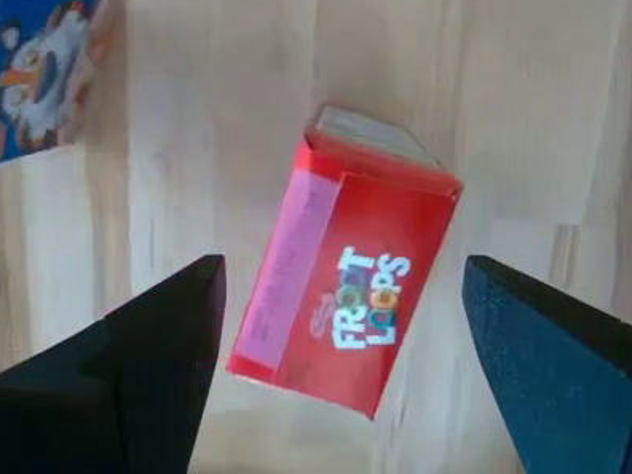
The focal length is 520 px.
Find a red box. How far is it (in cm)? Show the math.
Position in the image: (347, 284)
Endpoints: (272, 235), (424, 285)
Size in pixels = sqrt((424 - 272)**2 + (285 - 235)**2) = 160 px
Real size ~ 4.0 cm
Depth = focal length * real size / size in pixels = 520 * 4.0 / 160 = 13.0 cm
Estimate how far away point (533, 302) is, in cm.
8.2
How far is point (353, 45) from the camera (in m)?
0.24
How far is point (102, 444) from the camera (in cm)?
5.4
